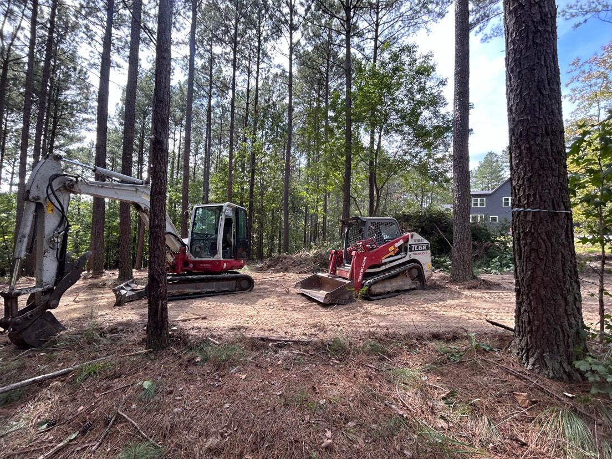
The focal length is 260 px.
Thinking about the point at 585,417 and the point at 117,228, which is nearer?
the point at 585,417

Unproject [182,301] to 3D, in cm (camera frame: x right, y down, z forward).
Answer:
(-310, 182, 658)

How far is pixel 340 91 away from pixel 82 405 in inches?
555

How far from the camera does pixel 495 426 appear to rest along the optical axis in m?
1.91

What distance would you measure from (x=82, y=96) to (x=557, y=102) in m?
22.7

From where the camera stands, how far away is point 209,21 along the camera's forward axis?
51.9 ft

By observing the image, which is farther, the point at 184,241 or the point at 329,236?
the point at 329,236

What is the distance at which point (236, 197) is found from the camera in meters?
19.2

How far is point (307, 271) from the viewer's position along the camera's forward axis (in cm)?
1137

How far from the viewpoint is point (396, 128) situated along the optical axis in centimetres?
1184

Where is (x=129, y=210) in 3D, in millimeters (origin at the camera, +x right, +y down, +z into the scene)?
(-6120, -644, 9062)

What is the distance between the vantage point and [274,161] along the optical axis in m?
19.6

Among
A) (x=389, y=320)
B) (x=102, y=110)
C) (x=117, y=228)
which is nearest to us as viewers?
(x=389, y=320)

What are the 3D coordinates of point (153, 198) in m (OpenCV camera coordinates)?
(-1.90, -0.38, 3.27)

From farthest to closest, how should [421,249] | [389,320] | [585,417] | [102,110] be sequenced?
[102,110] → [421,249] → [389,320] → [585,417]

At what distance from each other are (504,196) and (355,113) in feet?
91.0

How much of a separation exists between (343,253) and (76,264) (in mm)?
5556

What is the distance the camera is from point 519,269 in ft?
8.45

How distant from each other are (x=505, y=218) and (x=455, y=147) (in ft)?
27.1

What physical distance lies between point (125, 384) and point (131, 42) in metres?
11.5

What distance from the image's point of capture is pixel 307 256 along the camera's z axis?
520 inches

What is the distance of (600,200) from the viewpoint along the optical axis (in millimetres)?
2363

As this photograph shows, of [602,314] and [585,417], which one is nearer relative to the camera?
[585,417]
